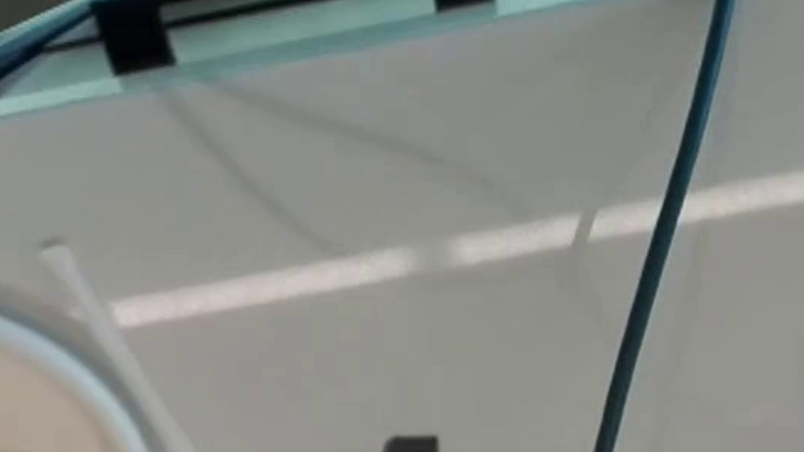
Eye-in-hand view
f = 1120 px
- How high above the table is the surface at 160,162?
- Its height is 0.0 centimeters.
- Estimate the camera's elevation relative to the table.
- It's 52.4 centimeters up.
